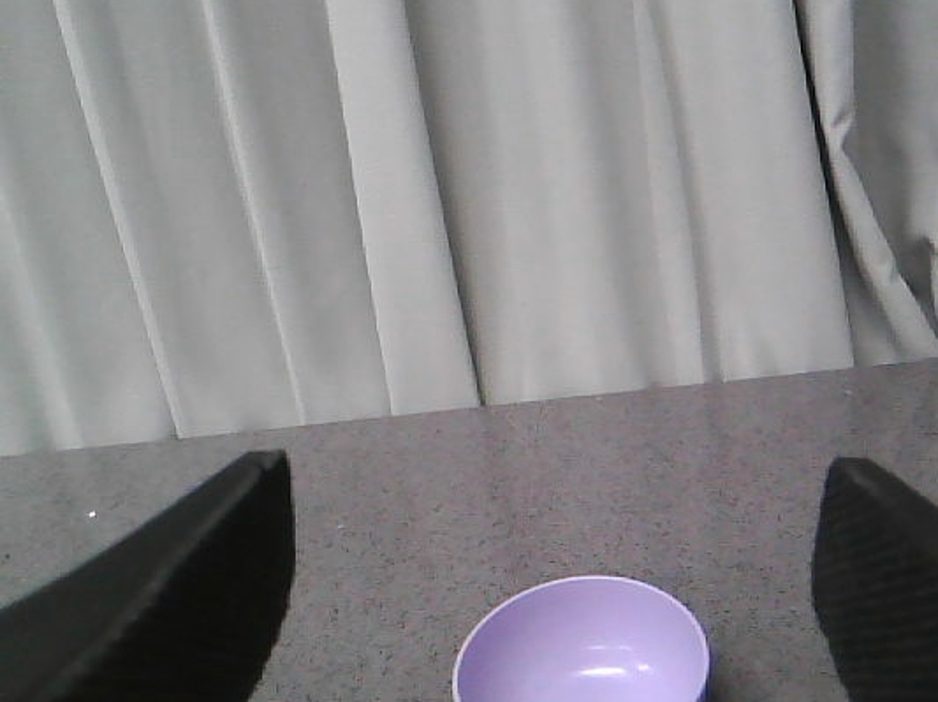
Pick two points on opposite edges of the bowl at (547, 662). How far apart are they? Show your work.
Real span ≈ 13.3 cm
Edges: (456, 662), (708, 662)
Span in the image = 708 − 456 = 252 px
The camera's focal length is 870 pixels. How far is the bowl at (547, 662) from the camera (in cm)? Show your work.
Distance = focal length × real span ÷ span in the image = 870 × 13.3 ÷ 252 = 45.9 cm
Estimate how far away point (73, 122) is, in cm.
84.1
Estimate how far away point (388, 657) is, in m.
0.57
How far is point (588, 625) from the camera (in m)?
0.52
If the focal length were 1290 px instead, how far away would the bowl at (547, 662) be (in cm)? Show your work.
Distance = focal length × real span ÷ span in the image = 1290 × 13.3 ÷ 252 = 68.1 cm
